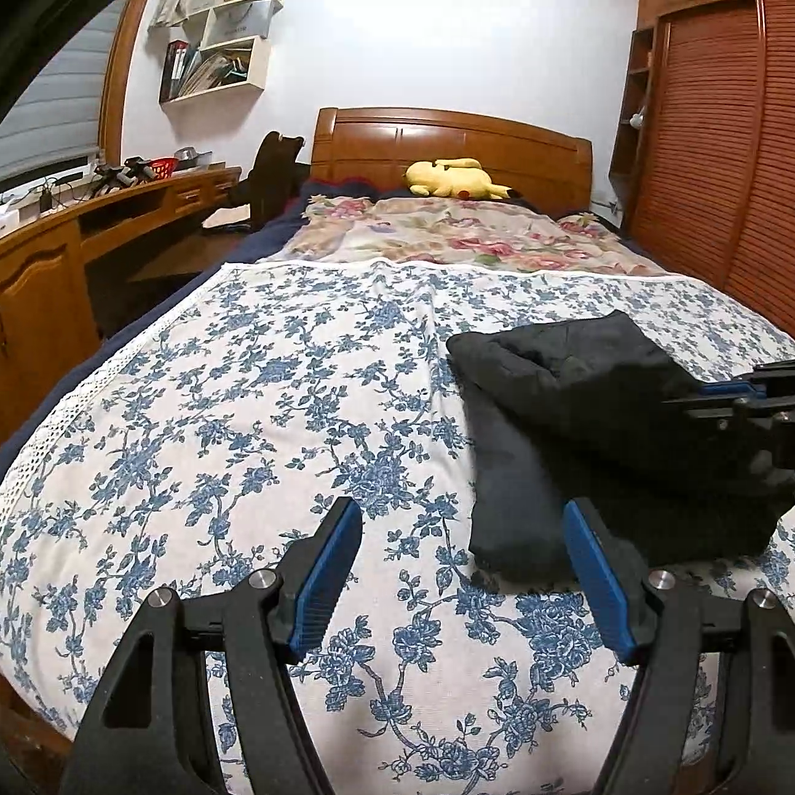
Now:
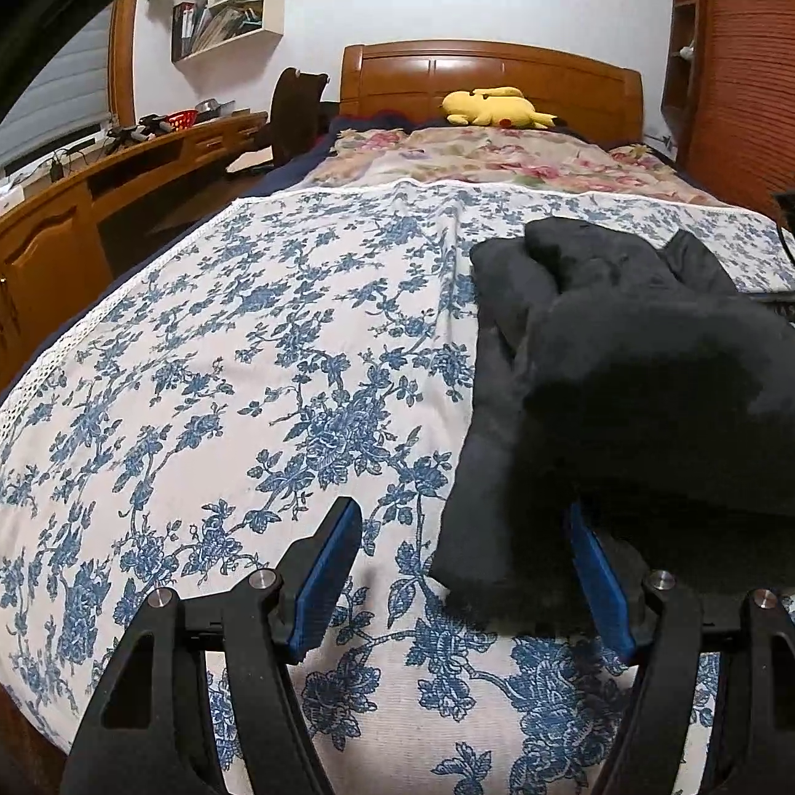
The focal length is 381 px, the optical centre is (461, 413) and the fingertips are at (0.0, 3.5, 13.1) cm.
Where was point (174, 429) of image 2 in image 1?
[235, 477]
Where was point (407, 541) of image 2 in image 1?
[441, 546]
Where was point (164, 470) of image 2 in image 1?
[236, 508]
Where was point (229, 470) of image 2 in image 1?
[294, 508]
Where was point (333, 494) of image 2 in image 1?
[380, 522]
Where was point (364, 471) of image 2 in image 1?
[398, 507]
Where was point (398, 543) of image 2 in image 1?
[435, 547]
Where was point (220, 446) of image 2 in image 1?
[280, 491]
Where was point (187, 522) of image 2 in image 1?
[269, 546]
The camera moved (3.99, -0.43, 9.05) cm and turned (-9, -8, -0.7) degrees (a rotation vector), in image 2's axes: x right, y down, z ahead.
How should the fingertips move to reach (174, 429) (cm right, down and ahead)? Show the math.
Same point in image 1: (235, 477)
Lens distortion: too large to triangulate
Depth by eye ≈ 18.5 cm
Right of the camera ≈ -17.6 cm
Down from the camera ≈ 1.0 cm
From the fingertips = (right, down, depth) − fingertips = (-17.6, 1.0, 18.5) − (0.0, 3.5, 13.1) = (-17.6, -2.5, 5.4) cm
Between the fingers? no
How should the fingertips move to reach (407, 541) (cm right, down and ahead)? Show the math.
Same point in image 1: (441, 546)
Lens distortion: small
With the camera's turn undone = (441, 546) rotated by (9, 8, 0.7) degrees = (493, 482)
Disparity in x = 493 − 407 = 86 px
Pixels from centre = 493 − 461 = 32 px
Depth = (focal length × move right − pixels from centre × move ahead) ÷ disparity = (381 × 3.99 − 32 × 9.05) ÷ 86 = (1520.19 − 289.6) ÷ 86 = 1230.59 ÷ 86 = 14.3 cm
Right of the camera ≈ -2.1 cm
Down from the camera ≈ 5.1 cm
From the fingertips = (right, down, depth) − fingertips = (-2.1, 5.1, 14.3) − (0.0, 3.5, 13.1) = (-2.1, 1.6, 1.2) cm
Between the fingers? no
